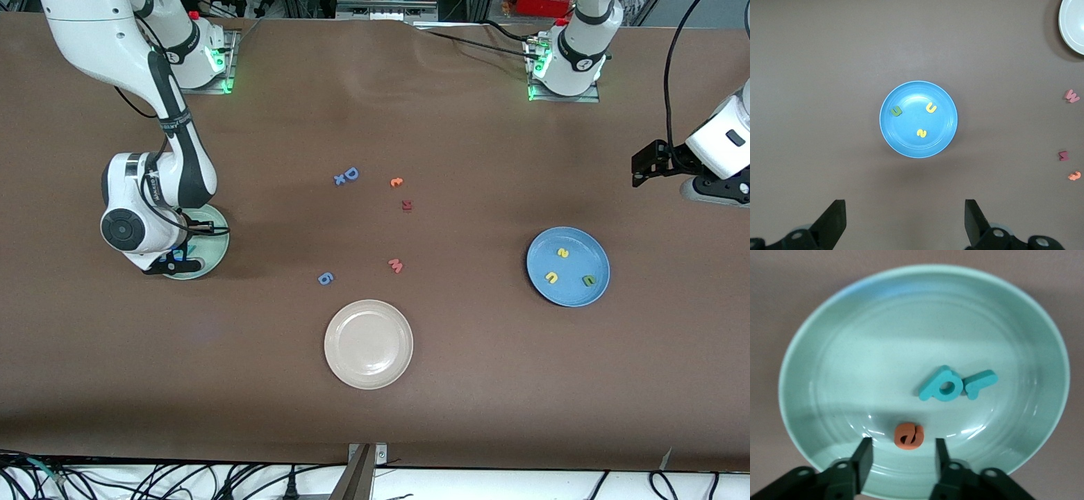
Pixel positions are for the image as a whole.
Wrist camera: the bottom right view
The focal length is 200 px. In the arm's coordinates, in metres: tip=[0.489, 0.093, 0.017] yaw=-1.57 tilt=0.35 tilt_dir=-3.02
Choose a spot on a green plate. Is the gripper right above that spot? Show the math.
Green plate: at (818, 354)
Where the gripper would land: (904, 443)
Gap right in the image ≈ -0.052 m
Gap up in the image ≈ 0.082 m
Image right, in the arm's axes = (cos(yaw), sin(yaw)) = (cos(-1.57), sin(-1.57)) = (0.001, -1.000)
Image up, in the arm's axes = (-sin(yaw), cos(yaw)) = (1.000, 0.001)
Move = gap right × image right + gap up × image up = -0.052 × (0.001, -1.000) + 0.082 × (1.000, 0.001) = (0.082, 0.052) m
Target = tip + move = (0.489, 0.093) + (0.082, 0.052) = (0.571, 0.145) m
Distance to move = √(0.082² + 0.052²) = 0.097 m
Lined up (within 0.02 m)? 0.097 ≥ 0.02, so no
